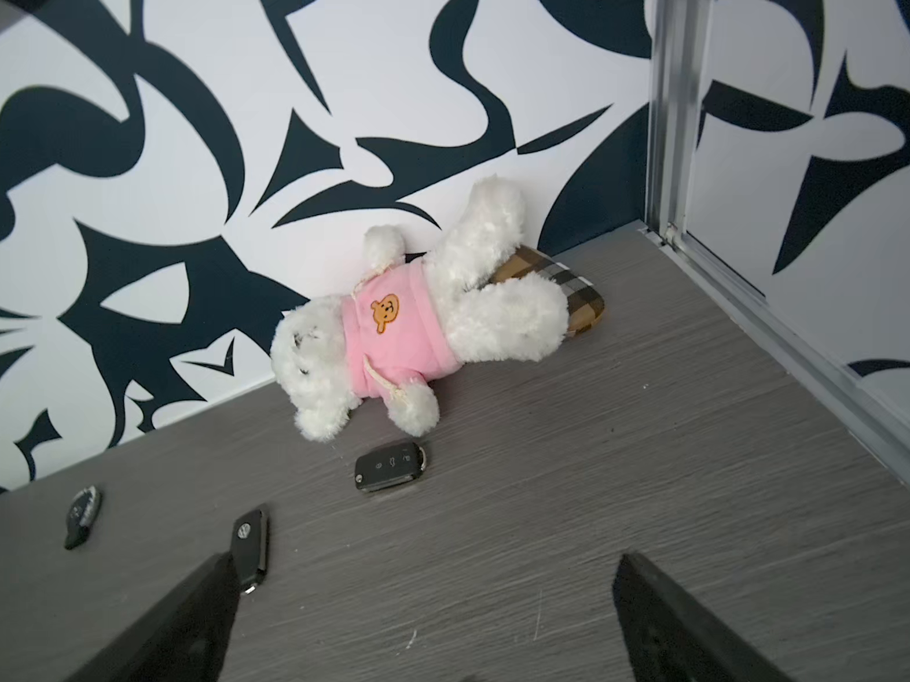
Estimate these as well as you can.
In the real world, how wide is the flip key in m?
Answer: Something like 0.039 m.
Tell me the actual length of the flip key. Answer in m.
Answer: Looks like 0.072 m.
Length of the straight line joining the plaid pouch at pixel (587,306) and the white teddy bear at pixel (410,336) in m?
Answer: Around 0.179 m, point to point.
